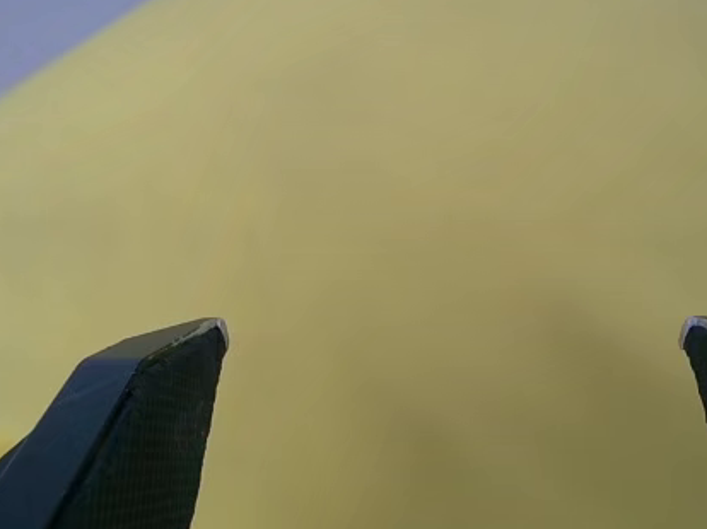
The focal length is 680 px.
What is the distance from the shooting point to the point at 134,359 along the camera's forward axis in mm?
76

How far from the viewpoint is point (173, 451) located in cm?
8.0

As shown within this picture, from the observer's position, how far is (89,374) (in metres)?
0.07

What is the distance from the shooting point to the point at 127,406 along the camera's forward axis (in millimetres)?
69

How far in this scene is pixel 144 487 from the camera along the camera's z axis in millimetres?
71

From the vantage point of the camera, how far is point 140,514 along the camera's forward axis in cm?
7.0
